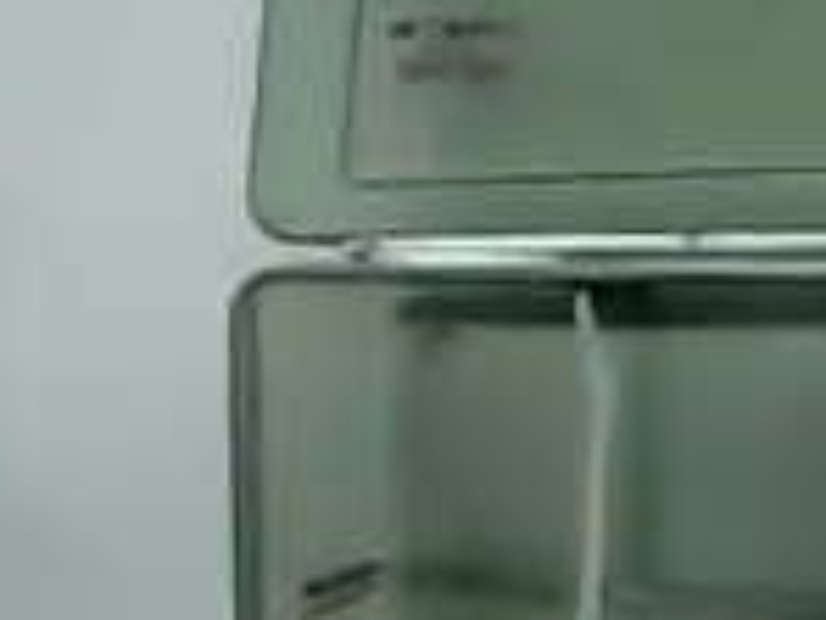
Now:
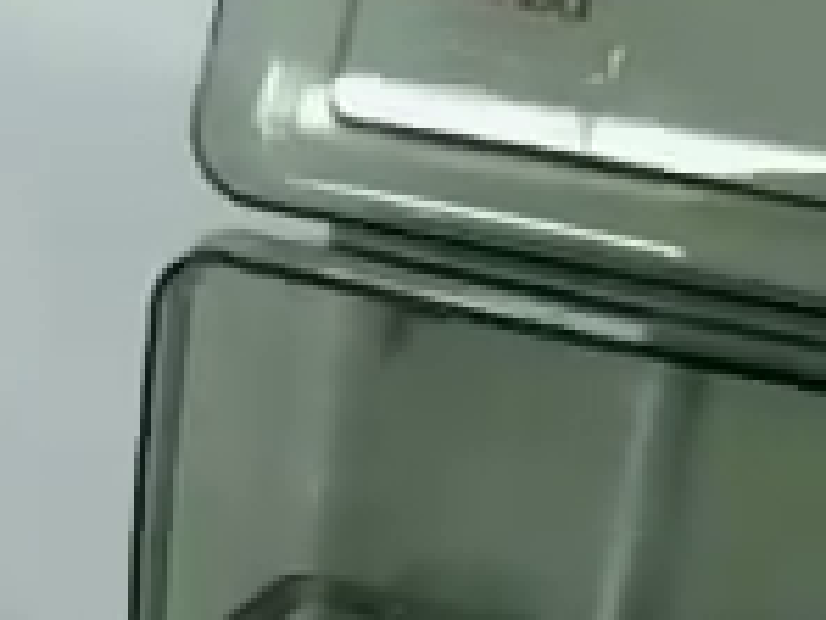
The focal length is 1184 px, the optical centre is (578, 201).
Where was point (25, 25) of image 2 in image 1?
[123, 177]
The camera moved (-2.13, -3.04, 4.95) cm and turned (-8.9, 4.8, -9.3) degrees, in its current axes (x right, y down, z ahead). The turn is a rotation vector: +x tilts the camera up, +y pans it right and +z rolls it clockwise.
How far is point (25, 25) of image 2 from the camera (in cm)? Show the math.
Same point in image 1: (123, 177)
Lens distortion: too large to triangulate
Depth by eye ≈ 18.3 cm
